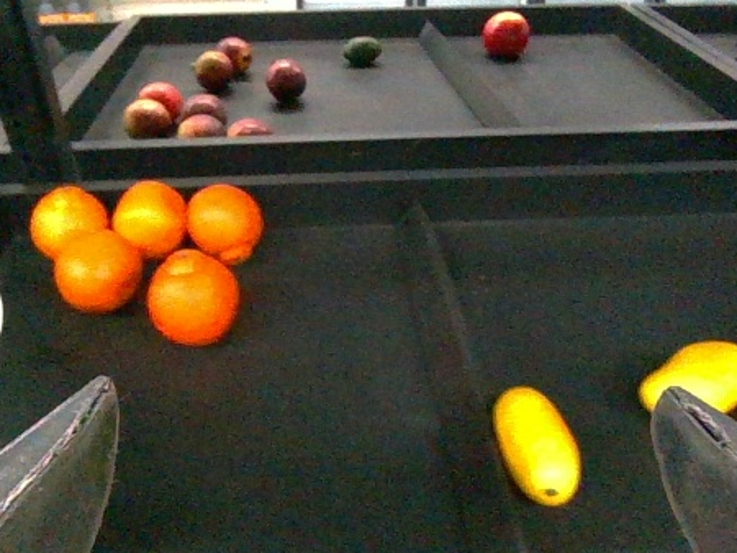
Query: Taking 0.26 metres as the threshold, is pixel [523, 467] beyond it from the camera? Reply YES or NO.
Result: YES
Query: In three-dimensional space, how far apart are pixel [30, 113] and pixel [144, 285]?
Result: 0.246 metres
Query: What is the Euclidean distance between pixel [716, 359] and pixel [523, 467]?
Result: 0.216 metres
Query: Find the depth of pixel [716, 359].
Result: 0.599 metres
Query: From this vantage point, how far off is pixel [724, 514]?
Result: 0.087 metres
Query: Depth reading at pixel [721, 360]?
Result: 0.599 metres
